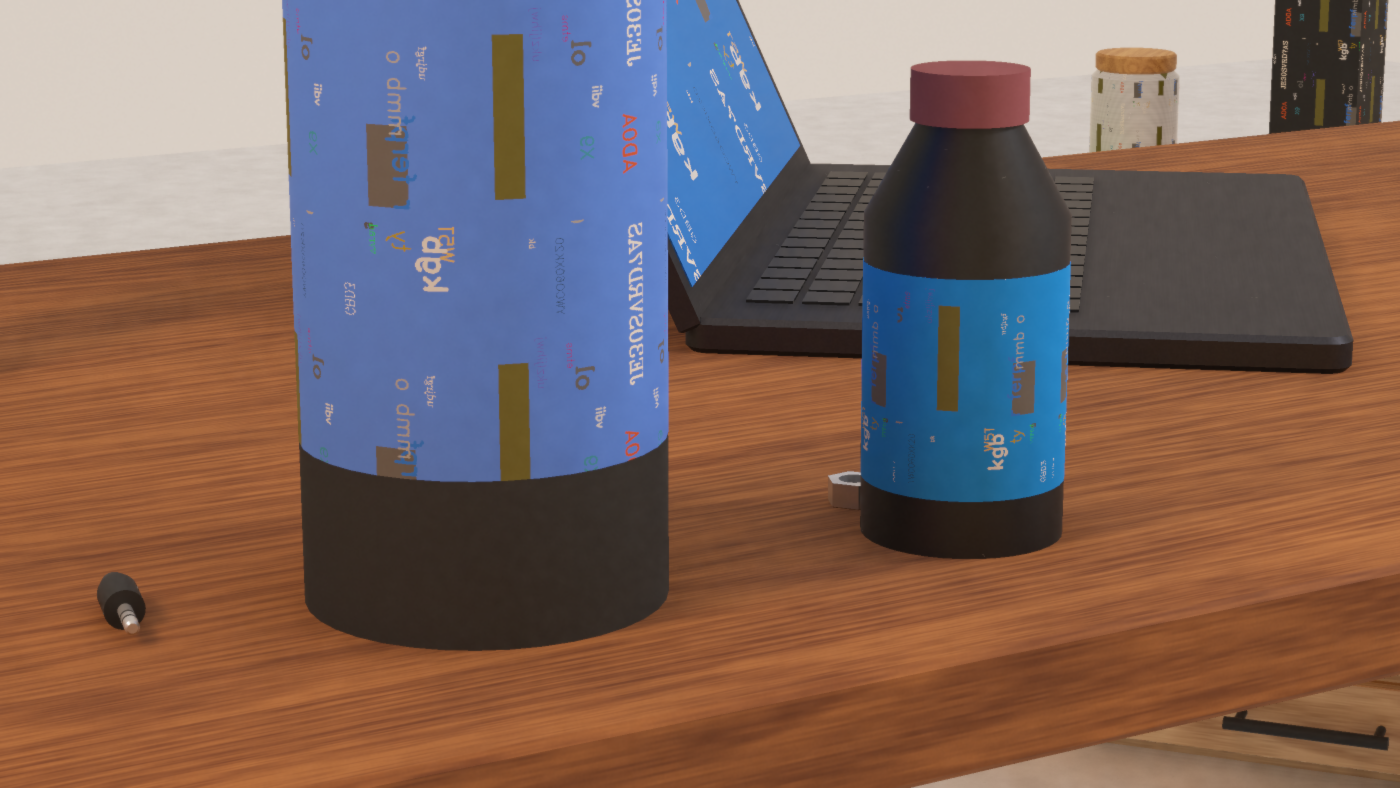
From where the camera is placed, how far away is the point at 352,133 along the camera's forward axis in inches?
24.60

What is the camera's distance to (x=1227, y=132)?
18.875ft

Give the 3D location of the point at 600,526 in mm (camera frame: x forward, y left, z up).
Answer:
(650, 23, -30)

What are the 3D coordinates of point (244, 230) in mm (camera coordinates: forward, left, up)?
(4737, 760, 273)

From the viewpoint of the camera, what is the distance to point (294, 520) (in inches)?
29.42

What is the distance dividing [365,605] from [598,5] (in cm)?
14.8

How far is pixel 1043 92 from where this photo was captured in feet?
20.75

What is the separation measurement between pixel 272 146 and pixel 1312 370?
190.46 inches

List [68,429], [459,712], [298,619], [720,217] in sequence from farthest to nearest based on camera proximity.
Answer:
[720,217]
[68,429]
[298,619]
[459,712]

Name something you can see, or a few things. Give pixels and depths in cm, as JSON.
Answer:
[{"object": "plug", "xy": [121, 602], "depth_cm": 65.9}]

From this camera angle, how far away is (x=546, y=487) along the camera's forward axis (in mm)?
640

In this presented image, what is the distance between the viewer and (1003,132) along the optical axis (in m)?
0.70

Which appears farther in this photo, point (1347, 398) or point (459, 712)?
point (1347, 398)

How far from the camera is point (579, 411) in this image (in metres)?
0.64

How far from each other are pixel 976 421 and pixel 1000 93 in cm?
8.1

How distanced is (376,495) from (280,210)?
14.231ft

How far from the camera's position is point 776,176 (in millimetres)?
1146

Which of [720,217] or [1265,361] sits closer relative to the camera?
[1265,361]
